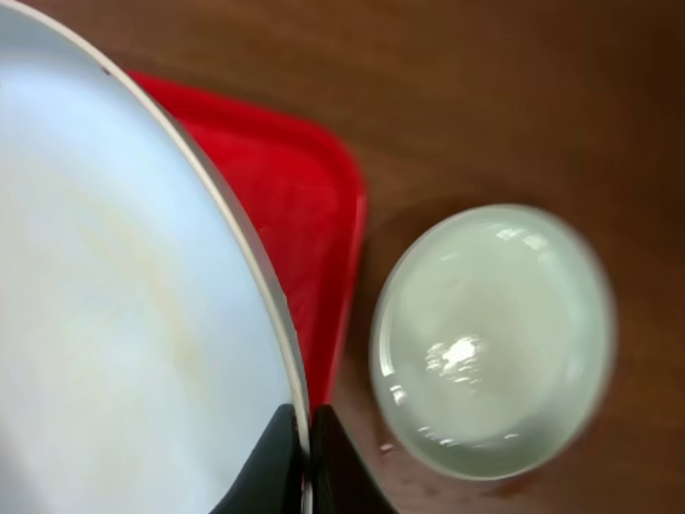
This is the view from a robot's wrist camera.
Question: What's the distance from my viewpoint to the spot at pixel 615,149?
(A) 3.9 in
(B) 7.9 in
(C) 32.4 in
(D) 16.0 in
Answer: (D)

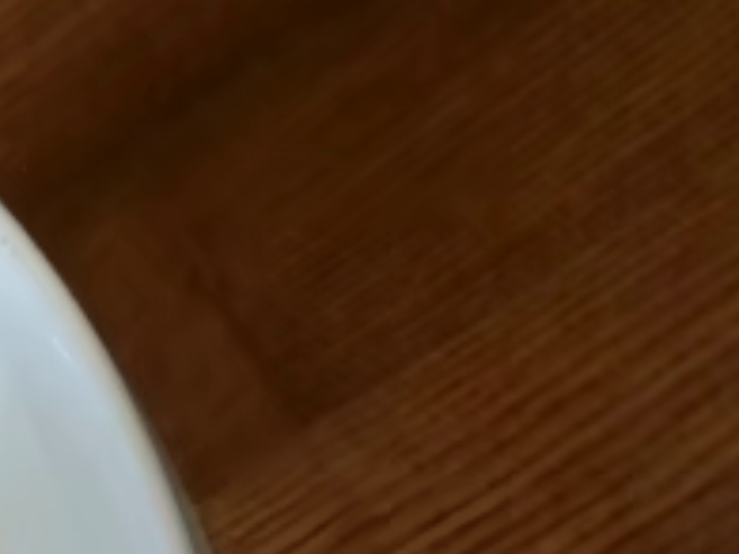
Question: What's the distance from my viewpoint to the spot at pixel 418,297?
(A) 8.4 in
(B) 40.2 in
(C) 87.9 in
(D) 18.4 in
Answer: (A)

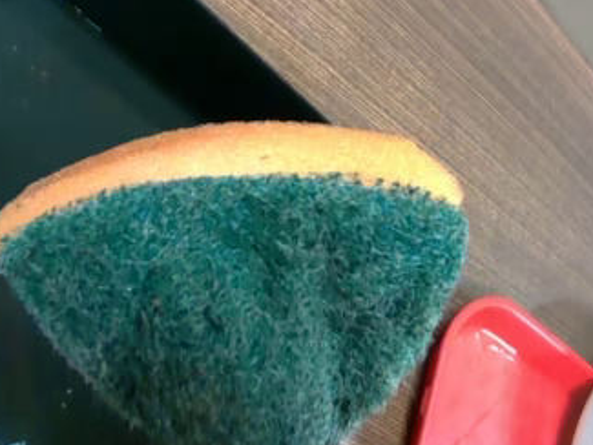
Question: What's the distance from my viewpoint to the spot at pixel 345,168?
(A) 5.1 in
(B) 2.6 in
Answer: (B)

